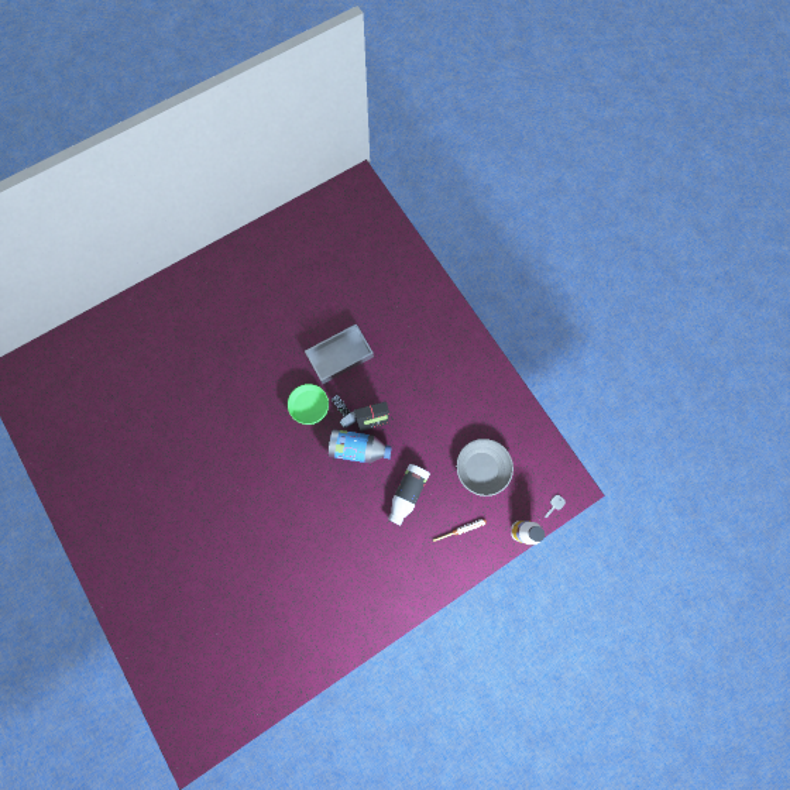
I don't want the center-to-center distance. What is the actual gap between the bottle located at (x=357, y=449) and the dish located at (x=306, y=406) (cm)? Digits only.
3.7
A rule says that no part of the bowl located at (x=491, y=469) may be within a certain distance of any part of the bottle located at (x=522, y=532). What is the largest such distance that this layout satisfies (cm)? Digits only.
7.5
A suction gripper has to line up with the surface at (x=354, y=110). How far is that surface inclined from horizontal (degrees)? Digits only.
90
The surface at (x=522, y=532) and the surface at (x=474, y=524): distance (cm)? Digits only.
11.8
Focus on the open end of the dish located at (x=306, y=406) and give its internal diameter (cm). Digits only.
8.9
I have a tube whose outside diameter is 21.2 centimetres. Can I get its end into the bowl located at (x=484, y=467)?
No
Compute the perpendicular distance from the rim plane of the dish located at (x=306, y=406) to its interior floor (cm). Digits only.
2.9
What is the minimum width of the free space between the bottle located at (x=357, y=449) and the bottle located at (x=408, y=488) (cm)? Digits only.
4.4
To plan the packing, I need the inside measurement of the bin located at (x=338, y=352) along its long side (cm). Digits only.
12.9
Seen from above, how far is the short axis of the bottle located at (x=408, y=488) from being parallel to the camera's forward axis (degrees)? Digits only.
64
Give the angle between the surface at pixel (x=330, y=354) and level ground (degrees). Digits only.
1
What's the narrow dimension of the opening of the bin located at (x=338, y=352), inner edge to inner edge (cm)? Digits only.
7.4
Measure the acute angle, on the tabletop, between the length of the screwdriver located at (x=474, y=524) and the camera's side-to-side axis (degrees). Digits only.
20
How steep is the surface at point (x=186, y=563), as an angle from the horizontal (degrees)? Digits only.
0
